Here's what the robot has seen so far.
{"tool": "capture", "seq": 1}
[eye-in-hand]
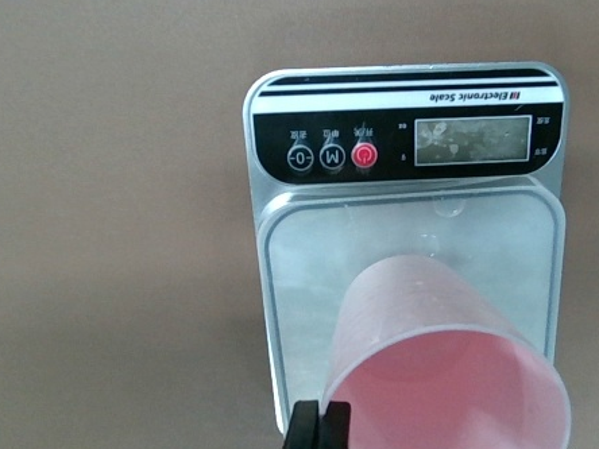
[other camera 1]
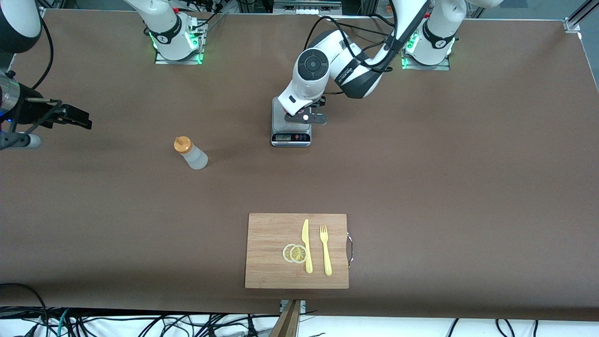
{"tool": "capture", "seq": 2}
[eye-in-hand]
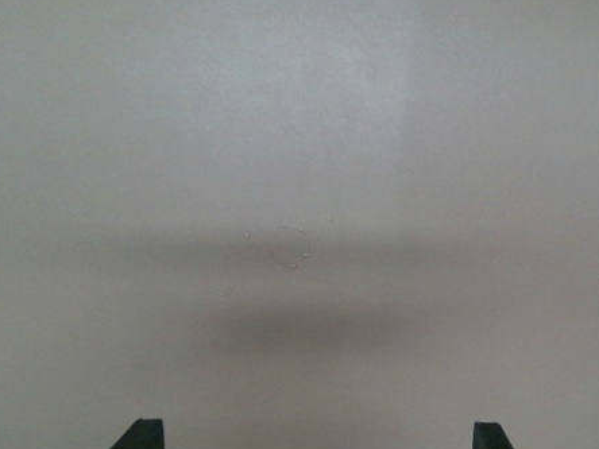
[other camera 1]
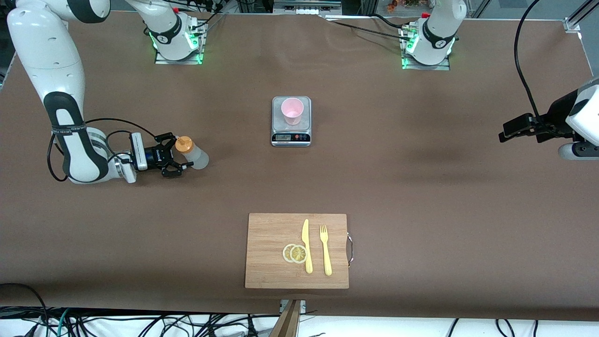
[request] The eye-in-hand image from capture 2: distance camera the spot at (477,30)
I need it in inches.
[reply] The distance from the camera to the spot at (477,30) is 20.6 inches.
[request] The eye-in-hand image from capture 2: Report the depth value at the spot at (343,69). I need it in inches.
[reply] The estimated depth of the spot at (343,69) from the camera is 21.0 inches.
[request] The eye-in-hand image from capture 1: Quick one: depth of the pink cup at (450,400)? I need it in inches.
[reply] The distance from the camera to the pink cup at (450,400) is 8.4 inches.
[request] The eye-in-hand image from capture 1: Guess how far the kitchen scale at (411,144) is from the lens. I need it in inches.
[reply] From the lens, the kitchen scale at (411,144) is about 9.3 inches away.
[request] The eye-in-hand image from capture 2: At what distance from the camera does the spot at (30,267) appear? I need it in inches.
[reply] The spot at (30,267) appears at a camera distance of 22.3 inches.
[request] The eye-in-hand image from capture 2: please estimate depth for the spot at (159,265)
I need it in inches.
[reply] Along the camera's viewing axis, the spot at (159,265) is 22.3 inches out.
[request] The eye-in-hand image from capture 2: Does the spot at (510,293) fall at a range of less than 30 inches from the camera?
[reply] Yes.
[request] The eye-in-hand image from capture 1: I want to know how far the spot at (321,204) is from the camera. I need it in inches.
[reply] Along the camera's viewing axis, the spot at (321,204) is 9.4 inches out.
